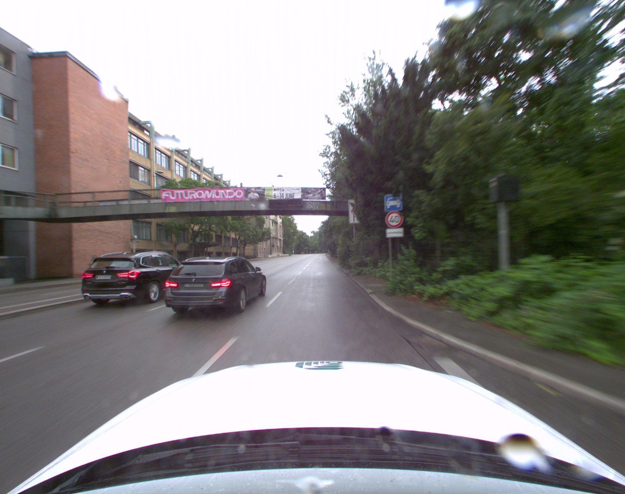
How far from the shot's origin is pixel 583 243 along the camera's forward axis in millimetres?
7258

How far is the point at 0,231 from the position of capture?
26495 mm

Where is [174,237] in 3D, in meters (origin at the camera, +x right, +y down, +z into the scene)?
(-23.94, -1.67, 50.34)

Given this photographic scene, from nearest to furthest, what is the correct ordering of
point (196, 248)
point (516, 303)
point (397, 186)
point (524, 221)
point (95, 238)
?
point (516, 303)
point (524, 221)
point (397, 186)
point (95, 238)
point (196, 248)

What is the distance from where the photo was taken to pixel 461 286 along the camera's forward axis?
6.66m

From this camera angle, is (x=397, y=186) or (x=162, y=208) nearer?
(x=397, y=186)

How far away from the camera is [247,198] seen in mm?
21456

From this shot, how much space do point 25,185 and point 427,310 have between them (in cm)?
3280

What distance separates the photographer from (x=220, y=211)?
842 inches

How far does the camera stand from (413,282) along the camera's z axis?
8883 mm

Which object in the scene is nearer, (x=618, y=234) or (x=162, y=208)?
(x=618, y=234)

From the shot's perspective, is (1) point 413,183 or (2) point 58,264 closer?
(1) point 413,183

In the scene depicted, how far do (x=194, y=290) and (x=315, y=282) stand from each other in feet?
29.2

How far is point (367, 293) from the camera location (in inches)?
409

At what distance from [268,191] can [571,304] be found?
19.3 meters

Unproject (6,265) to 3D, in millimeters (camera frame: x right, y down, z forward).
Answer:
(-25915, 1595, 24737)

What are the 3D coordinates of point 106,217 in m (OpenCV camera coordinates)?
(-15.53, -2.15, 21.94)

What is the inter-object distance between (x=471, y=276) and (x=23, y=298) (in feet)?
55.7

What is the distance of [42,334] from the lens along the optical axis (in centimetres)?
585

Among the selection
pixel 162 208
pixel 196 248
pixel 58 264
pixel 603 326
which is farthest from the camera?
pixel 196 248

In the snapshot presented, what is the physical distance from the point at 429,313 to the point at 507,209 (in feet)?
11.8

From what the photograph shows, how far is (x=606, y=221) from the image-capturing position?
22.4 feet

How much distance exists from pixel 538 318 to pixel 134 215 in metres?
23.8
